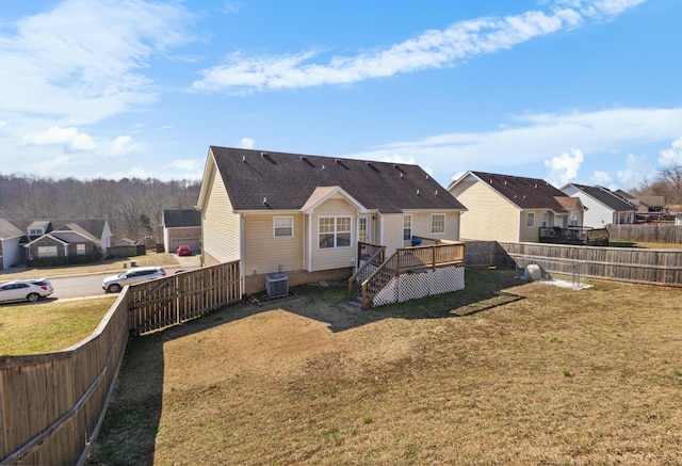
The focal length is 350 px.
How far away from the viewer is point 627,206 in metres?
45.6

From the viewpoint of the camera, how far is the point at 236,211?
49.4 ft

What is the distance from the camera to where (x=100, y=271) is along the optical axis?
102 feet

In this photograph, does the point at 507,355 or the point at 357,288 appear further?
the point at 357,288

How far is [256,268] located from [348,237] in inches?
190

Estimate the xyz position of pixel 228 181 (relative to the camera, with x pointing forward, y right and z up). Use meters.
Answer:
(16.66, -5.34, 2.43)

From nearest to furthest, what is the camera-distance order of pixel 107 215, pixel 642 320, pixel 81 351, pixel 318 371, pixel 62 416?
pixel 62 416 < pixel 81 351 < pixel 318 371 < pixel 642 320 < pixel 107 215

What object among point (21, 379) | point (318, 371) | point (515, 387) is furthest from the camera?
point (318, 371)

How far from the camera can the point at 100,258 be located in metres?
40.7

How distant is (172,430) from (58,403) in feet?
6.96

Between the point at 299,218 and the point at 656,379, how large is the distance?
13472mm

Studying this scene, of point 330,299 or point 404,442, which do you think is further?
point 330,299

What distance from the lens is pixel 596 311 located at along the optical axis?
1245 cm

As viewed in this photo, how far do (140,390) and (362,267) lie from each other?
9.64 metres

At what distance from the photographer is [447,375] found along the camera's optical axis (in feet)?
25.1

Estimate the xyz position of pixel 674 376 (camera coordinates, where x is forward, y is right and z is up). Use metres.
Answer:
(6.94, 6.59, -2.85)

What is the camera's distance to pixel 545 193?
34.0 meters

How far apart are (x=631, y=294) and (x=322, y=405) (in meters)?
15.2

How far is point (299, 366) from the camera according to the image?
8.72m

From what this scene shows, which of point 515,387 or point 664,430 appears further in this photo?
point 515,387

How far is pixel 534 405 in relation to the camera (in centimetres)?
602

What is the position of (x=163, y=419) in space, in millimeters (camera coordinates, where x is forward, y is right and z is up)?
(6543, -3309, -3478)

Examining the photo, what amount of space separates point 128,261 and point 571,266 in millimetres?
39835
